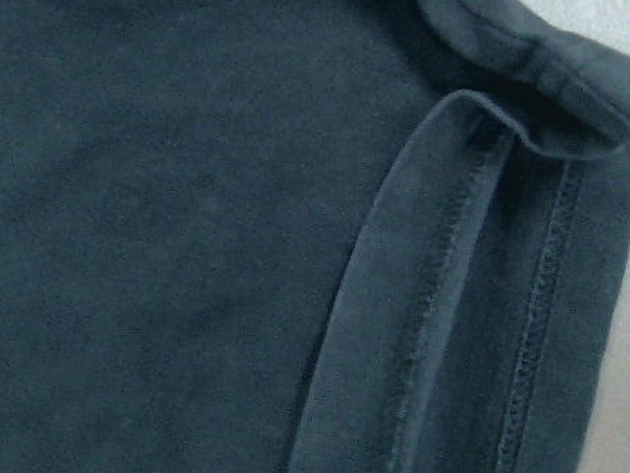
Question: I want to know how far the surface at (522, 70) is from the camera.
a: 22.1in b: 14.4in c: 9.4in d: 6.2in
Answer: d

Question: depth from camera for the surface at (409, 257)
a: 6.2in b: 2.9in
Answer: a

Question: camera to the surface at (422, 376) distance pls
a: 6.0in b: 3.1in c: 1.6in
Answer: a

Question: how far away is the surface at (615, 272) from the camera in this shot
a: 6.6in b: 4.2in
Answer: a

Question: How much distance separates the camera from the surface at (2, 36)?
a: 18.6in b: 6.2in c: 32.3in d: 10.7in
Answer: b

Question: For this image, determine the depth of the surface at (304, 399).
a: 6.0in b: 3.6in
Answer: a

